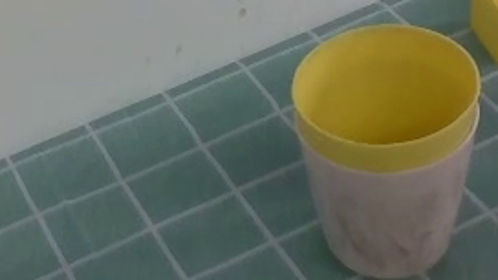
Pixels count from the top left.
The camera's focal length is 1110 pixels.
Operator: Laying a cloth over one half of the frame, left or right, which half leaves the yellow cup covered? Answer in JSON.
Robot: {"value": "right"}
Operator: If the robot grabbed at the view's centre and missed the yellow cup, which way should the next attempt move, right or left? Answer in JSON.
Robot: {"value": "right"}
